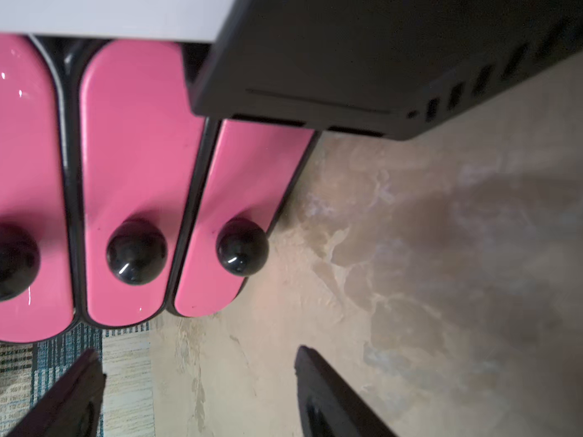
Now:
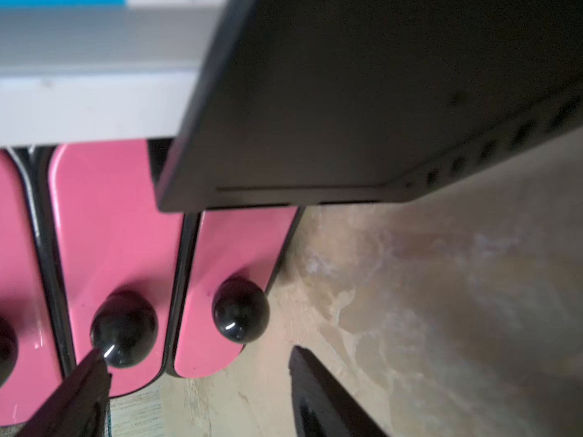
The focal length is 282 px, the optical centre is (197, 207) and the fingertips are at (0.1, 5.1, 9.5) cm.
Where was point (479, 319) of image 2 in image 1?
[457, 240]
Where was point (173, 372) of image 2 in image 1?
[172, 309]
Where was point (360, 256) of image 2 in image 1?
[357, 196]
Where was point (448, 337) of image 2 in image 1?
[429, 259]
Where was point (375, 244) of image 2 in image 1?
[372, 183]
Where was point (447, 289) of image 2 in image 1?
[433, 217]
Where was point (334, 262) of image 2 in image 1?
[332, 204]
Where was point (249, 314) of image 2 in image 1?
[249, 251]
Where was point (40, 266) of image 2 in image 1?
[63, 183]
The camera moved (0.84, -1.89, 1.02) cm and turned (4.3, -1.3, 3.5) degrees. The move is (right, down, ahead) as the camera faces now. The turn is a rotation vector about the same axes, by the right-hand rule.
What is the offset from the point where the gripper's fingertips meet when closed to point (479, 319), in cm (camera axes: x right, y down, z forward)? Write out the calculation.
Same point in image 1: (457, 240)
Lens distortion: small
Without the rotation = (457, 240) rotated by (-4.3, 1.3, -3.5) degrees = (474, 246)
Disparity in y = 246 - 319 = -73 px
Pixels from centre = 246 - 207 = 39 px
Depth = (focal length * move down - pixels from centre * move ahead) / disparity = (282 * (-1.89) - 39 * 1.02) / (-73) = (-532.98 - 39.78) / (-73) = -572.76 / (-73) = 7.8 cm
Right of the camera ~ 7.8 cm
Down from the camera ~ 2.9 cm
From the fingertips = (right, down, depth) - fingertips = (7.8, 2.9, 7.8) - (0.1, 5.1, 9.5) = (7.7, -2.2, -1.7) cm
Between the fingers? no
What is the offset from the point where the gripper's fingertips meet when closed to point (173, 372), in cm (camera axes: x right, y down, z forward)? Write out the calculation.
Same point in image 1: (172, 309)
Lens distortion: small, but non-square pixels can throw off triangulation
Depth ~ 19.7 cm
Right of the camera ~ -1.7 cm
Down from the camera ~ 10.8 cm
From the fingertips = (right, down, depth) - fingertips = (-1.7, 10.8, 19.7) - (0.1, 5.1, 9.5) = (-1.8, 5.7, 10.2) cm
Between the fingers? no
